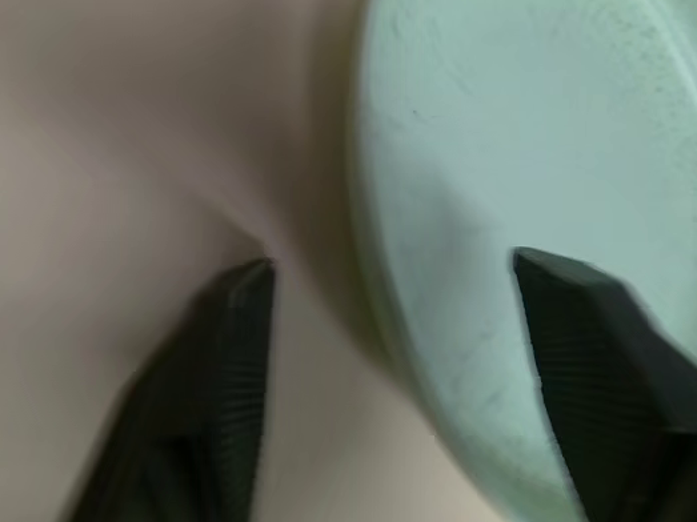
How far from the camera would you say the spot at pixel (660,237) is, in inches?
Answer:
7.2
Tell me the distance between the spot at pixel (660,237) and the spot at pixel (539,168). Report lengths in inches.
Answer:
2.6
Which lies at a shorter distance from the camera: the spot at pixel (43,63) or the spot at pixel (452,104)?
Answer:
spot at pixel (43,63)
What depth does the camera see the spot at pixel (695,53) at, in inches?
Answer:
8.0
